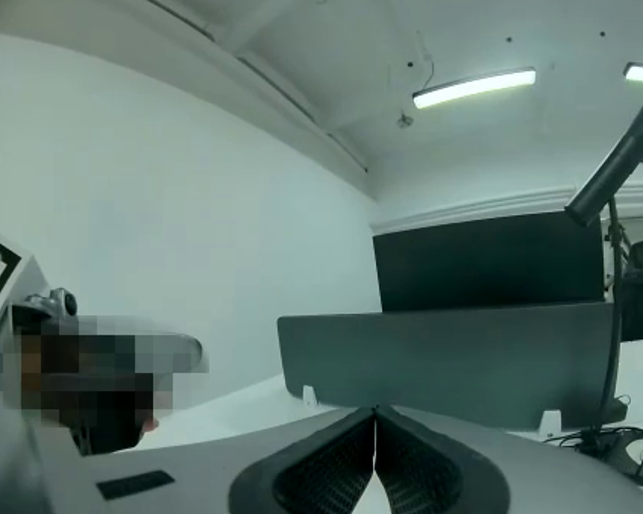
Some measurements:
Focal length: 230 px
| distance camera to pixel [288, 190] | 2.2 m |
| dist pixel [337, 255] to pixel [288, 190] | 0.9 m |
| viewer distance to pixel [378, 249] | 0.6 m |
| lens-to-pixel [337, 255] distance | 2.6 m |
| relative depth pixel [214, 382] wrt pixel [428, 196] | -1.9 m |
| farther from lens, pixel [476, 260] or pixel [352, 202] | pixel [352, 202] |
